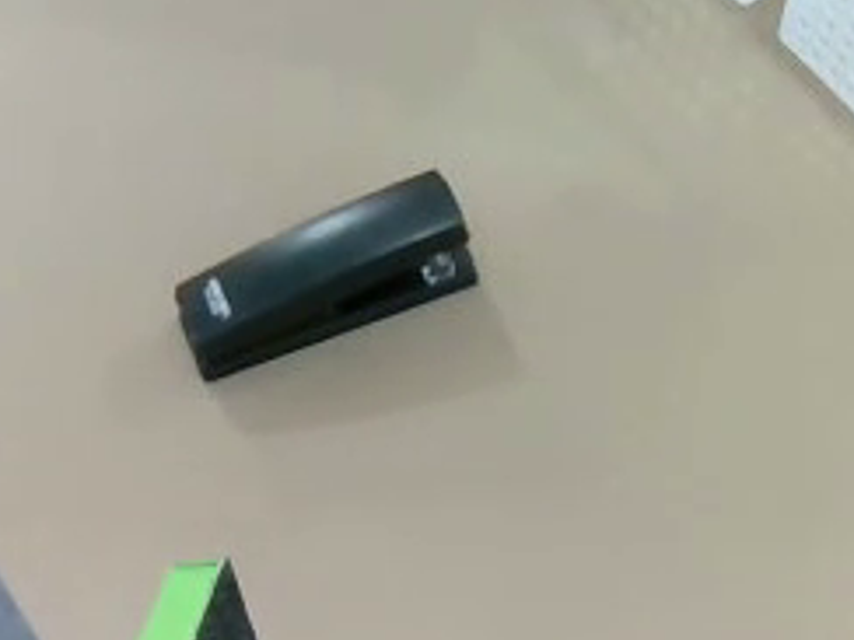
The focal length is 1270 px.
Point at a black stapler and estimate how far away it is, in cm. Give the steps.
Pixel: (383, 253)
Opposite edges: (182, 326), (464, 223)
Apparent size = √((464 - 182)² + (326 - 223)²) = 300 px
Physical size ≈ 11.5 cm
Distance = focal length · physical size / apparent size = 1270 · 11.5 / 300 = 48.7 cm
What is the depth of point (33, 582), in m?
0.44
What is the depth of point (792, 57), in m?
0.60
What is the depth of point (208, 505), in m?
0.47
